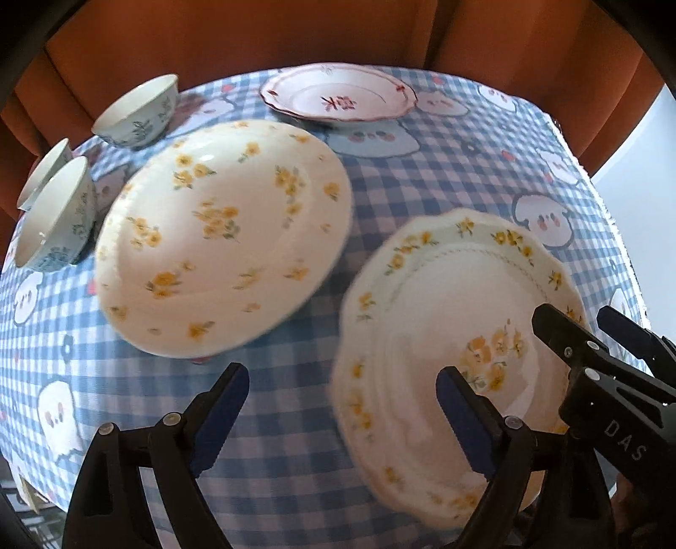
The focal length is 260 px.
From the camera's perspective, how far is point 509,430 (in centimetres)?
6.2

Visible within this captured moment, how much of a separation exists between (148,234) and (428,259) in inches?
8.51

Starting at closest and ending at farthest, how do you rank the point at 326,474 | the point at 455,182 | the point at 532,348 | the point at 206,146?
the point at 326,474
the point at 532,348
the point at 206,146
the point at 455,182

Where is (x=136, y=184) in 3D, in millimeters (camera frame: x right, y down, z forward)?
(-179, -97, 159)

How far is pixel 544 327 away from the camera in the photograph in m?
0.11

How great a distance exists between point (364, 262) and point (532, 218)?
0.675 feet

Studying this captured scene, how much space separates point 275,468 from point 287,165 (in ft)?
0.70

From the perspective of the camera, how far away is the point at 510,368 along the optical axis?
0.15m

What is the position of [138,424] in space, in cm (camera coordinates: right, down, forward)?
(-14.8, 9.5, 12.8)

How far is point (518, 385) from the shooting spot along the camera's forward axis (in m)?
0.15

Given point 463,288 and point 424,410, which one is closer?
point 424,410

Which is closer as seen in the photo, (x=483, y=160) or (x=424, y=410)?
(x=424, y=410)

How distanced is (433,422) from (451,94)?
17.91 inches

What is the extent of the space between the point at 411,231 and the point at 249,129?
165 mm

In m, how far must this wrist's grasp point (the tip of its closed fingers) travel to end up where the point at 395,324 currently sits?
0.04

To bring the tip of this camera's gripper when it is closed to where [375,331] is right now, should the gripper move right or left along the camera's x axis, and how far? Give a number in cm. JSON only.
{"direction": "right", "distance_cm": 2.0}

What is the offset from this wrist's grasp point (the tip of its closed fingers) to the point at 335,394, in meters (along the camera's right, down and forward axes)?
(-0.002, 0.012, -0.015)

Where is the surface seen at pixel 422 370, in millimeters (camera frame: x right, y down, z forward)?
(51, 47, 151)

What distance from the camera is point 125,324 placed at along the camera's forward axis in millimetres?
120

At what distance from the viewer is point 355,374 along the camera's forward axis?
4.78 inches

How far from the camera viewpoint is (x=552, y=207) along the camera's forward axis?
232mm

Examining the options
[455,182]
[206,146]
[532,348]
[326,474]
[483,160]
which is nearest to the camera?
[326,474]

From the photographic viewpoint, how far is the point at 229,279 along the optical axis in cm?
16.0

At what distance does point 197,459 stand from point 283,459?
0.09 metres

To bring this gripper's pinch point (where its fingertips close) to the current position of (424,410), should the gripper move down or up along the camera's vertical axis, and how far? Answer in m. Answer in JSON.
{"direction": "down", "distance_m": 0.037}

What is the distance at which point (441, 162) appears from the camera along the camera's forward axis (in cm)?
23.1
